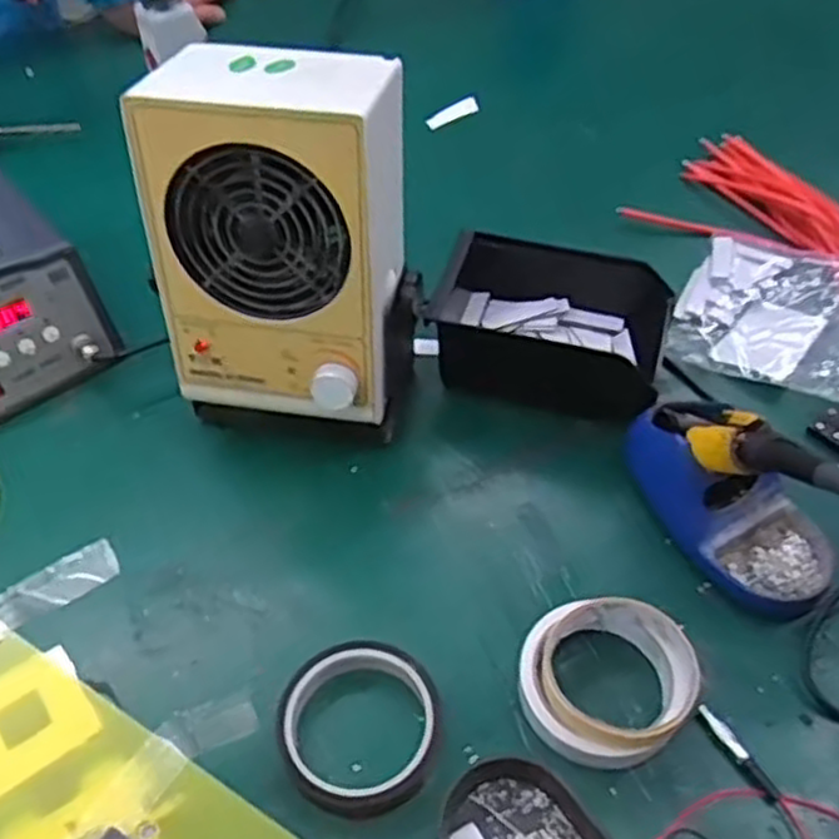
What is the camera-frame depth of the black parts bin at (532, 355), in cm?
65.7
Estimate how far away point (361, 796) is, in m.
0.48
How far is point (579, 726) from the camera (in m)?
0.48
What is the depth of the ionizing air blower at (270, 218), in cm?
57.3
